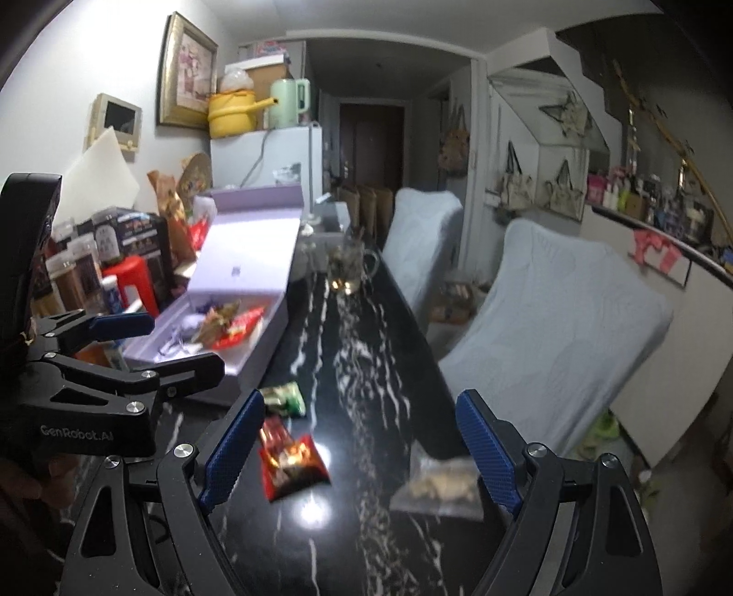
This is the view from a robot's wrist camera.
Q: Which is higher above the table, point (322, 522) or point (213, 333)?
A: point (213, 333)
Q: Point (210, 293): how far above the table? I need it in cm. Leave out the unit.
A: 5.4
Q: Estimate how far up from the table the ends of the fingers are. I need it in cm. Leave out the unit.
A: 17.9
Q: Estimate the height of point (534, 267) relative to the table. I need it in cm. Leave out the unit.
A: 10.3
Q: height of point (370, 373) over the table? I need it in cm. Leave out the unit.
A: 0.0
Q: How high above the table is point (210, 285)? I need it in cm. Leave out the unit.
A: 6.7
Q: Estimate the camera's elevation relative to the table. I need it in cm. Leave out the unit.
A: 27.6
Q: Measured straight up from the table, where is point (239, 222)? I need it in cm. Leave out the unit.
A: 16.1
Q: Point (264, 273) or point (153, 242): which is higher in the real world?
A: point (153, 242)
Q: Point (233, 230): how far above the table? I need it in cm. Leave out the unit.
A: 14.6
